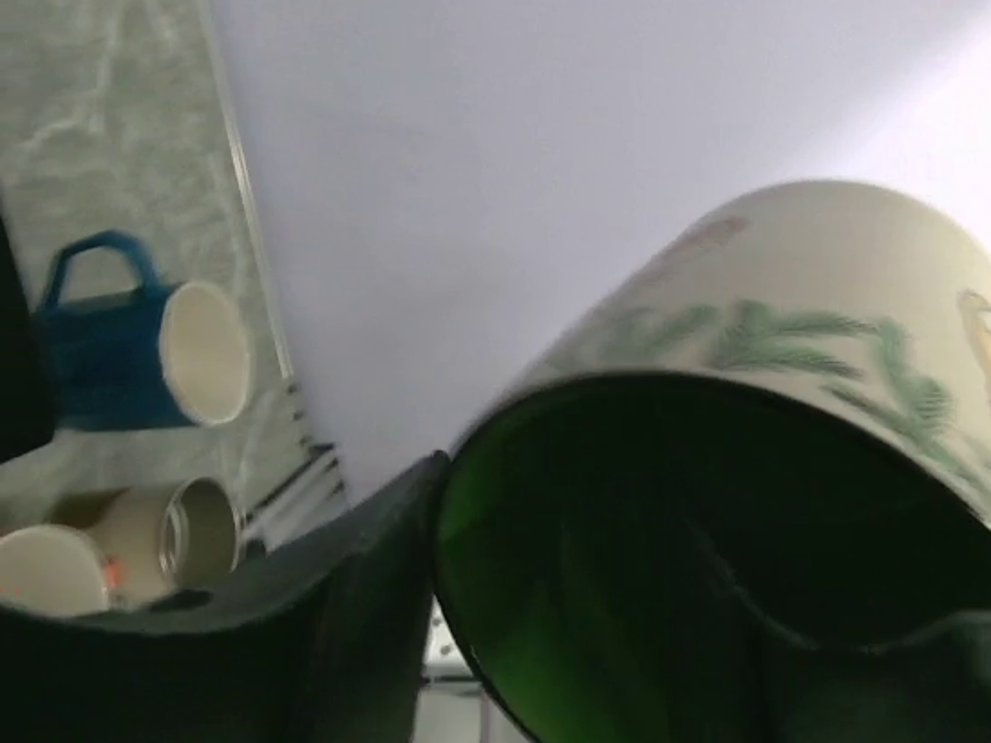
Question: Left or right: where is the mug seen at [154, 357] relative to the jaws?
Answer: left

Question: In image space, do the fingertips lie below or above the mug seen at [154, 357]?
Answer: below

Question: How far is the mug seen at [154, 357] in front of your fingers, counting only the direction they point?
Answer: ~0.16 m

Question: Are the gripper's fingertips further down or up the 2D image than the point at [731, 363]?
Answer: down

